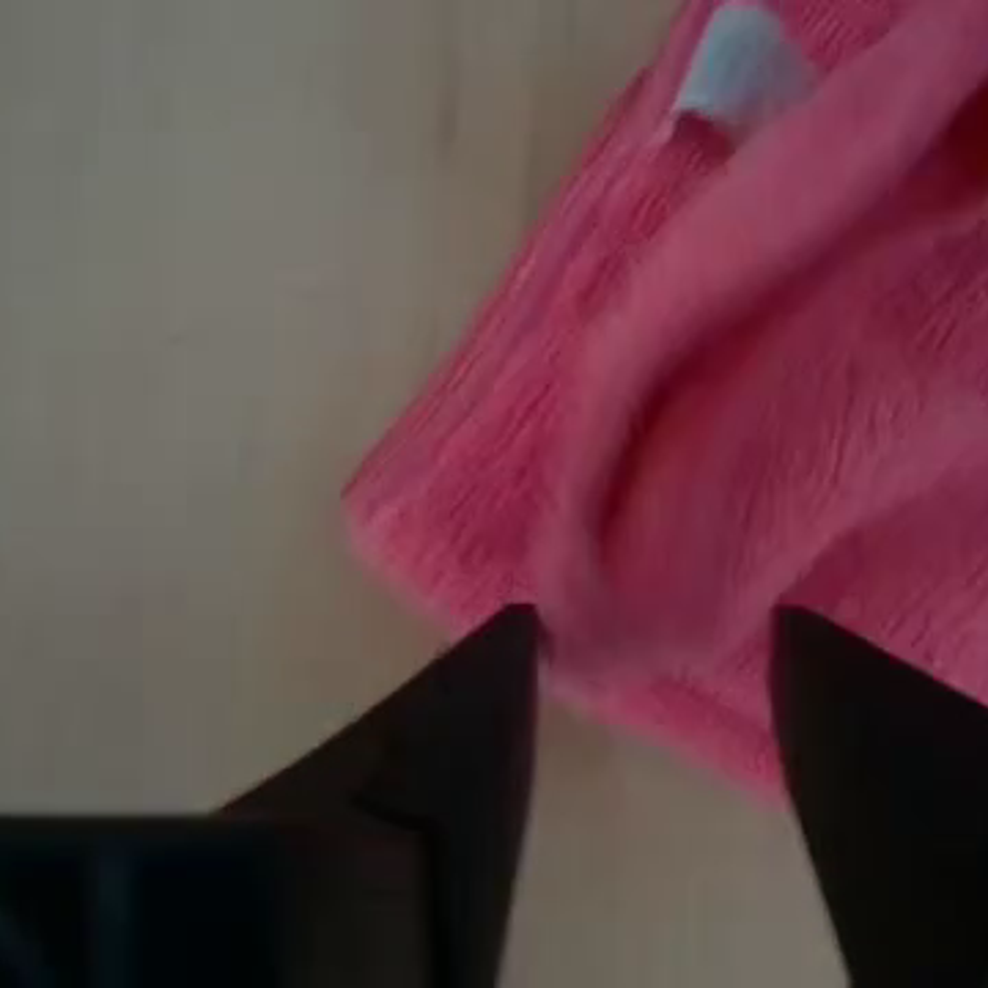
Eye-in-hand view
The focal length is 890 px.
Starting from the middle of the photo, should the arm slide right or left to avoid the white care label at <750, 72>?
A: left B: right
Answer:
A
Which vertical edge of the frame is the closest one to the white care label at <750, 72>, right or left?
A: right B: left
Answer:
A
